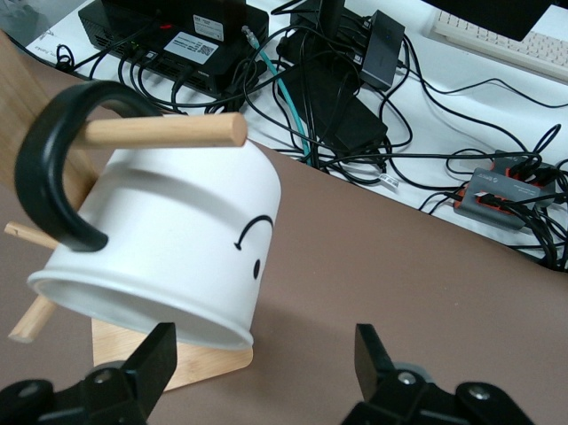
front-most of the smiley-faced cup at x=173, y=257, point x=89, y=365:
smiley-faced cup at x=173, y=257
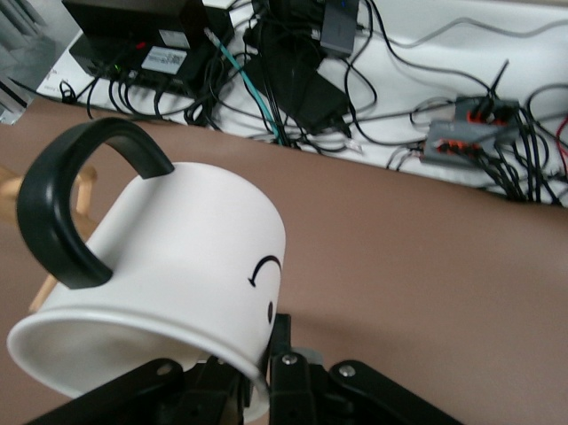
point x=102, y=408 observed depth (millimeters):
95
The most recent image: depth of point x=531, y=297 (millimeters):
440
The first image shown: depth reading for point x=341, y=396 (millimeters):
369
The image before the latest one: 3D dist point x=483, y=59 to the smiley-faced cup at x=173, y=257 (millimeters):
782
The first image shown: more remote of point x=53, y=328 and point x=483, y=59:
point x=483, y=59
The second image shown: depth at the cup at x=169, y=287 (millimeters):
113
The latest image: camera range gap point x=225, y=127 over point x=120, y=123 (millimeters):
480
